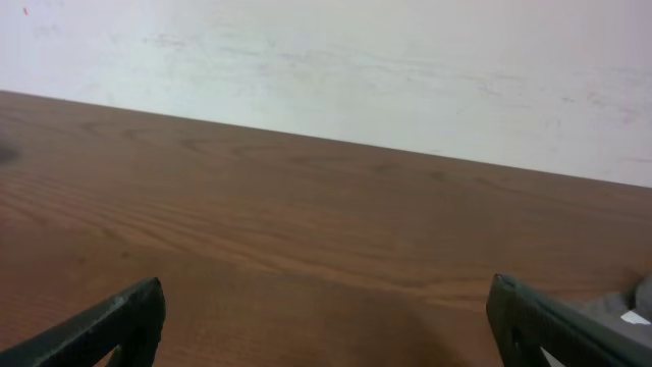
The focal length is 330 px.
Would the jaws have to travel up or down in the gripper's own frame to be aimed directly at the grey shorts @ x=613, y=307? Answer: Shift down.
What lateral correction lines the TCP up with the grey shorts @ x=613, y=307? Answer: 28.5 cm to the right, roughly.
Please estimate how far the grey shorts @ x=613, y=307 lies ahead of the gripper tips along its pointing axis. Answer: Looks like 17.3 cm.
